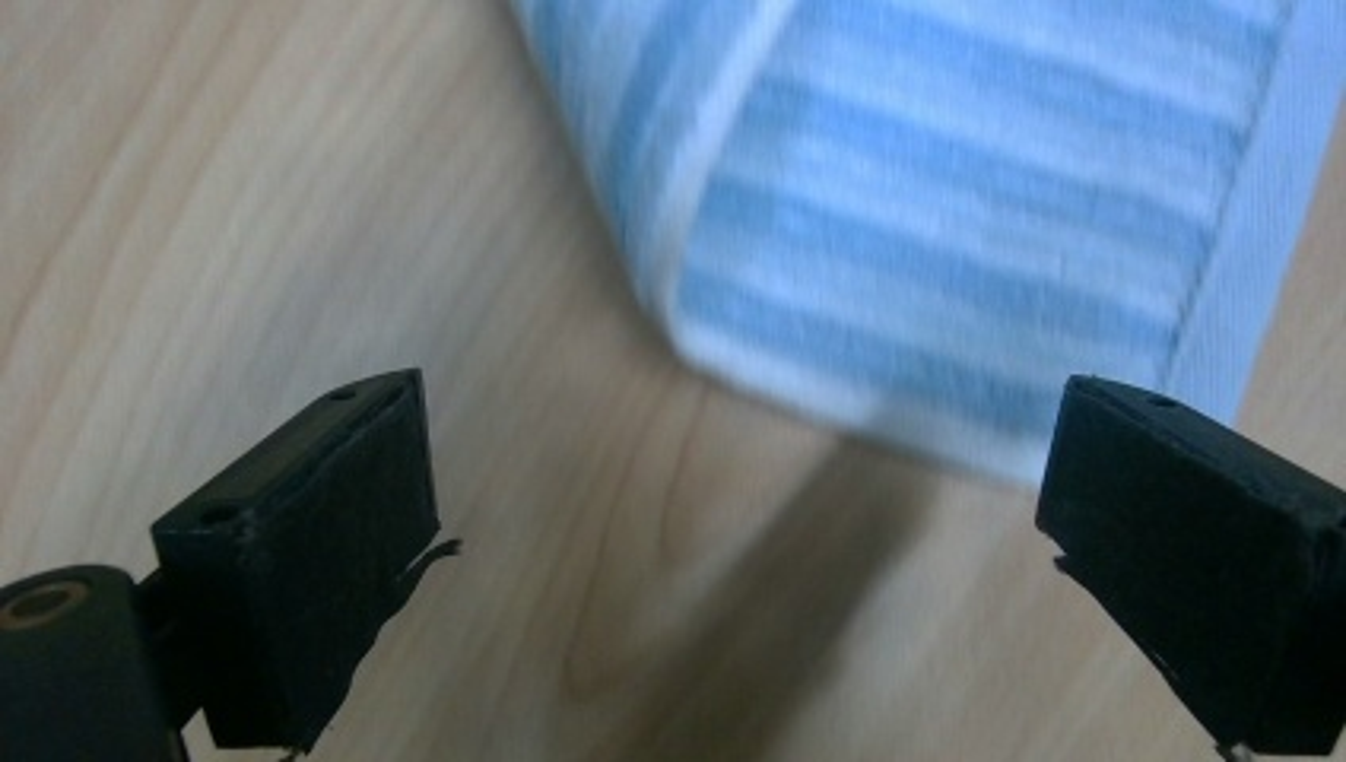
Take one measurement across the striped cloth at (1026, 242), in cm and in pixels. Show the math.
Actual size ≈ 12.2 cm
Opposite edges: (620, 242), (1293, 242)
Size in the image = 1293 − 620 = 673 px
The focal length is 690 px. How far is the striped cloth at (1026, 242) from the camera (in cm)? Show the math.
Depth = focal length × actual size / size in the image = 690 × 12.2 / 673 = 12.5 cm
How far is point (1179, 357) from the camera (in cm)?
12.5
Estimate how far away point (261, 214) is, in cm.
12.5
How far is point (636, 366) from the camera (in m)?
0.126
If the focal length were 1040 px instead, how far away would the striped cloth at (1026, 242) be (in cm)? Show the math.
Depth = focal length × actual size / size in the image = 1040 × 12.2 / 673 = 18.9 cm
